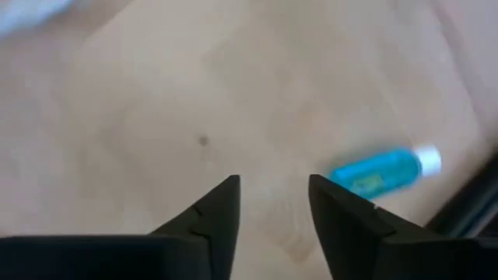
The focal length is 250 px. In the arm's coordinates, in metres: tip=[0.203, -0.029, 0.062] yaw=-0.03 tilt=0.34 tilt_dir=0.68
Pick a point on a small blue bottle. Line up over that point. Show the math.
Small blue bottle: pixel (386, 172)
Where the gripper would land: (239, 152)
Gap right in the picture ≈ 0.123 m
Gap up in the picture ≈ -0.020 m
Picture right, in the arm's axes = (cos(yaw), sin(yaw)) = (cos(-0.03), sin(-0.03)) = (1.000, -0.030)
Picture up, in the arm's axes = (-sin(yaw), cos(yaw)) = (0.030, 1.000)
Move = gap right × picture right + gap up × picture up = 0.123 × (1.000, -0.030) + (-0.020) × (0.030, 1.000) = (0.122, -0.024) m
Goal = tip + move = (0.203, -0.029) + (0.122, -0.024) = (0.325, -0.053) m
Length of the move = √(0.122² + (-0.024)²) = 0.124 m
Lined up already (within 0.02 m)? 0.124 ≥ 0.02, so no
